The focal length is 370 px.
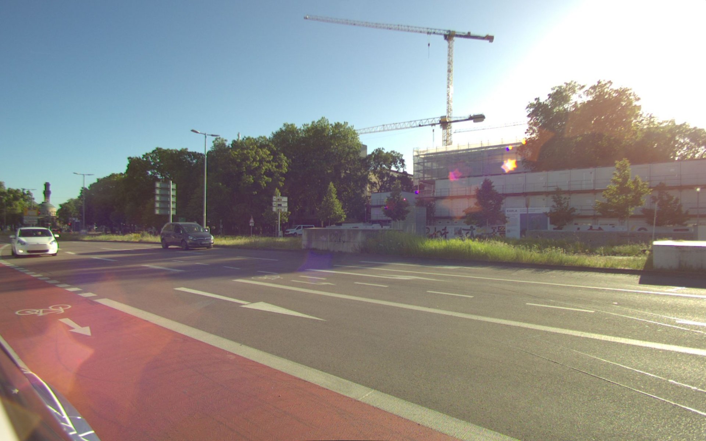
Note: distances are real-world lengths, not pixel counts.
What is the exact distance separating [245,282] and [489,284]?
239 inches

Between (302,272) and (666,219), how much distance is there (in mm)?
38832

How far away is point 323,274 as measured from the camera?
433 inches

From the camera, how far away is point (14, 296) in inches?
315

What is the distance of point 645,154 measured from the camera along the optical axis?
149ft

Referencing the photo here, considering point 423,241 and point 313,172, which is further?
point 313,172

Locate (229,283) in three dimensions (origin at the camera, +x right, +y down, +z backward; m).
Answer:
(-3.11, 1.64, -9.69)

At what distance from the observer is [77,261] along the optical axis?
1652 centimetres

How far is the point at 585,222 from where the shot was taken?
42378 mm

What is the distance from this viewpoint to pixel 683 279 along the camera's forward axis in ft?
29.5

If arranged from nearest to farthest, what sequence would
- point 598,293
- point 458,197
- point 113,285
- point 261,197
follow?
1. point 598,293
2. point 113,285
3. point 458,197
4. point 261,197

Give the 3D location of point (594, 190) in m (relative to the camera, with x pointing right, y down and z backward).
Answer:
(28.12, -3.18, -41.70)

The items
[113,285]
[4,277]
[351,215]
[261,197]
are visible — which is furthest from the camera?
[351,215]

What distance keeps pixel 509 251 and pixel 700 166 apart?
3841 cm

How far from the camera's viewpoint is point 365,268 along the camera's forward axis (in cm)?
1202

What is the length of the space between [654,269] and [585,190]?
3803 centimetres

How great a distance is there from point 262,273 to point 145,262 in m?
7.20

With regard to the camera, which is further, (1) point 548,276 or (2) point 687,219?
(2) point 687,219

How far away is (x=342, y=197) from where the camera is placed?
77.2 meters

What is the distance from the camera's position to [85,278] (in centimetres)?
1095

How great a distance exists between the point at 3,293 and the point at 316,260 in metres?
9.32

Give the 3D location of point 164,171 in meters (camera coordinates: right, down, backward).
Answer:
(-37.14, -9.47, -74.64)
